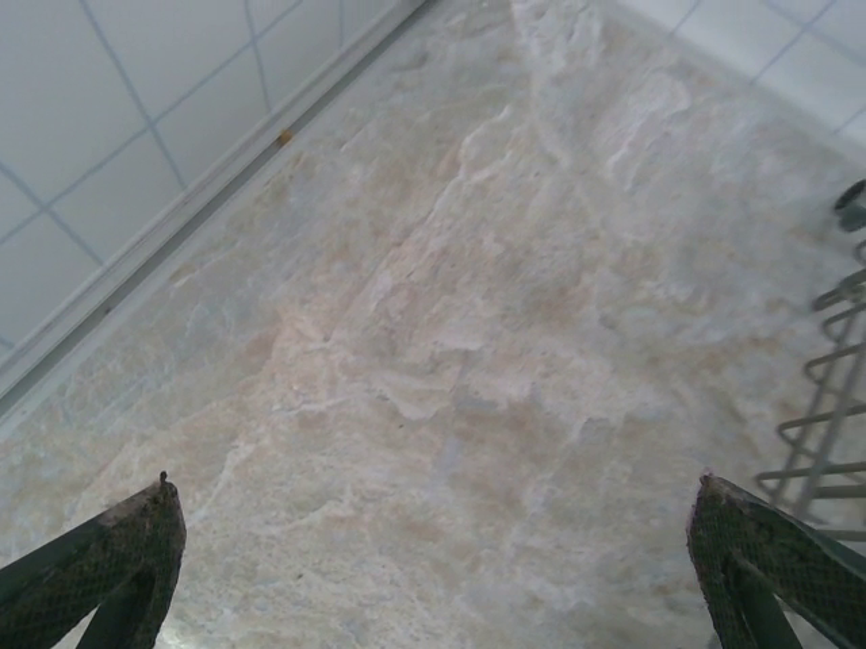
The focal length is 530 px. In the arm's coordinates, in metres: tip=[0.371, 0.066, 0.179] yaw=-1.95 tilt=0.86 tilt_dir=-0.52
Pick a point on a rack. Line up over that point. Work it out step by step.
Rack: at (826, 407)
Where the gripper would land: (382, 523)
Error right in the picture ≈ 0.257 m
Error up in the picture ≈ 0.062 m
Picture right, in the arm's axes = (cos(yaw), sin(yaw)) = (cos(-1.95), sin(-1.95)) = (-0.370, -0.929)
Picture up, in the arm's axes = (-sin(yaw), cos(yaw)) = (0.929, -0.370)
Move = error right × picture right + error up × picture up = 0.257 × (-0.370, -0.929) + 0.062 × (0.929, -0.370) = (-0.037, -0.262) m
Goal = tip + move = (0.371, 0.066) + (-0.037, -0.262) = (0.334, -0.196) m
Distance to move = √((-0.037)² + (-0.262)²) = 0.265 m
Lined up before moving (within 0.02 m)? 0.265 ≥ 0.02, so no
